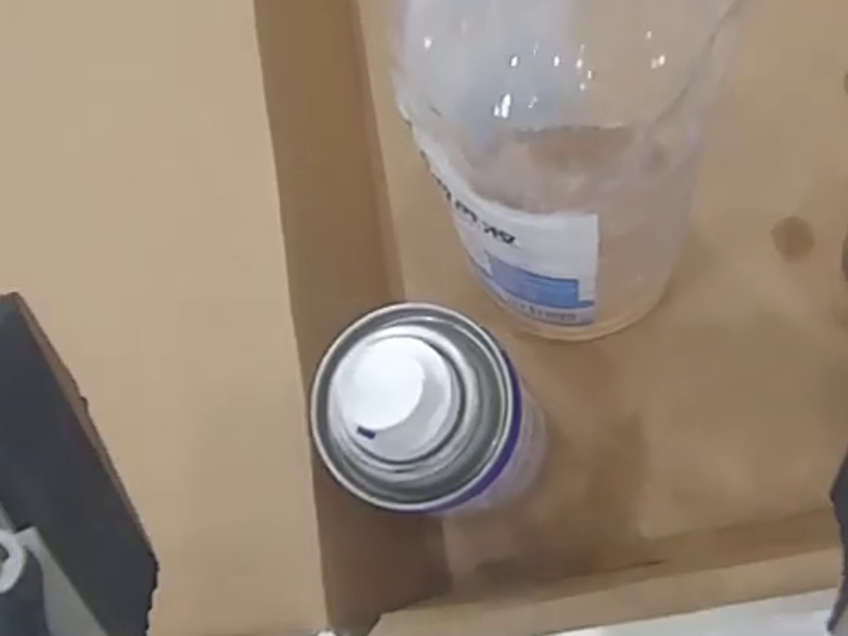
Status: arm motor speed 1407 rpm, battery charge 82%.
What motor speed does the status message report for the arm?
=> 1407 rpm.
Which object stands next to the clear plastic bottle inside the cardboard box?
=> A can with a white nozzle.
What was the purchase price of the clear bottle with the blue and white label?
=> The photo cannot show its price.
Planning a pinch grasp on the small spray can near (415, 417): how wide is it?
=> I'd put it at 4.5 centimetres.
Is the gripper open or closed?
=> It is open.
